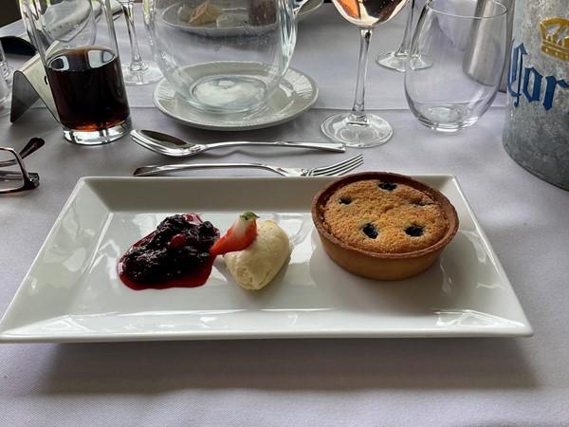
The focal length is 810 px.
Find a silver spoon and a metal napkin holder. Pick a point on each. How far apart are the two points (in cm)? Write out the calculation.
Silver spoon: pixel (196, 148), depth ≈ 67.4 cm
Metal napkin holder: pixel (30, 89), depth ≈ 72.2 cm
Difference across the image ≈ 16.3 cm
Depth difference = 72.2 - 67.4 = 4.8 cm
Straight-line distance = √(difference across the image² + depth difference²) = √(16.3² + 4.8²) = 17.0 cm
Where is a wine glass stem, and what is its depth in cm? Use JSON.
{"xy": [360, 80], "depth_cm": 69.5}
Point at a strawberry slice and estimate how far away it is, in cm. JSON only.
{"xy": [237, 235], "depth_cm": 54.9}
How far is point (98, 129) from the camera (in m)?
0.691
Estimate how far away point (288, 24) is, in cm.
71.7
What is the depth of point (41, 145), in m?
0.672
